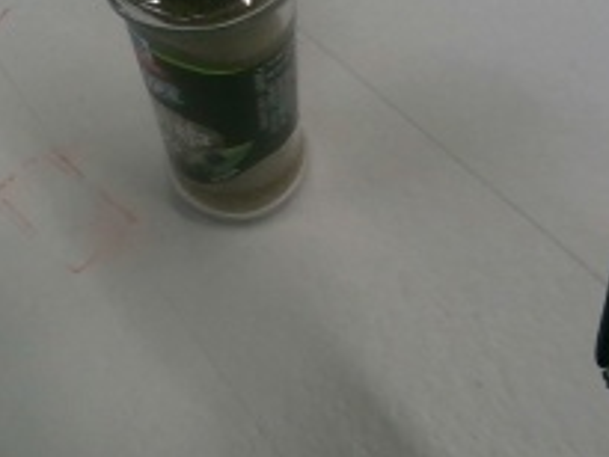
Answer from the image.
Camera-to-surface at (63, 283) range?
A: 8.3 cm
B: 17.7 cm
B: 17.7 cm
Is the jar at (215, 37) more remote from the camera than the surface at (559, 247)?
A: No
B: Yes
A: No
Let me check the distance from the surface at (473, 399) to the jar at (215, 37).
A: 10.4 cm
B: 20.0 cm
A: 10.4 cm
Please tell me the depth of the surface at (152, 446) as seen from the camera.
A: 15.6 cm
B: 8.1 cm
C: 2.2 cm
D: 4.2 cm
A: 15.6 cm
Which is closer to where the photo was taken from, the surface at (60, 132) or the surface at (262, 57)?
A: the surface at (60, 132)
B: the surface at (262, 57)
B: the surface at (262, 57)
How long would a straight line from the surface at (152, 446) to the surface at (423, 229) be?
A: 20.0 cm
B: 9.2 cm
B: 9.2 cm
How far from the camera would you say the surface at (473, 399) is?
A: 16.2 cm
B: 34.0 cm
A: 16.2 cm
